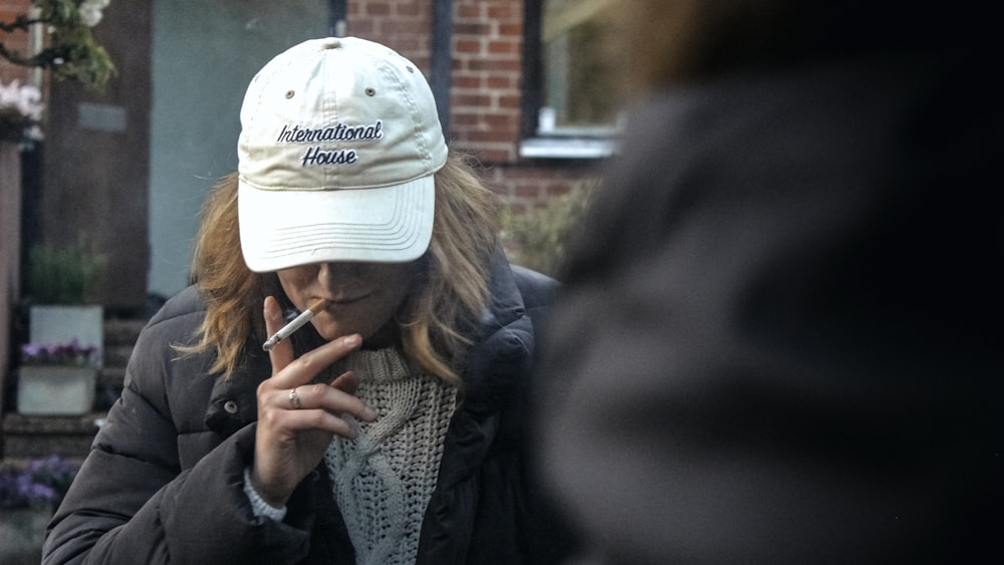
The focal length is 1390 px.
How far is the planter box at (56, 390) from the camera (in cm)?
636.3
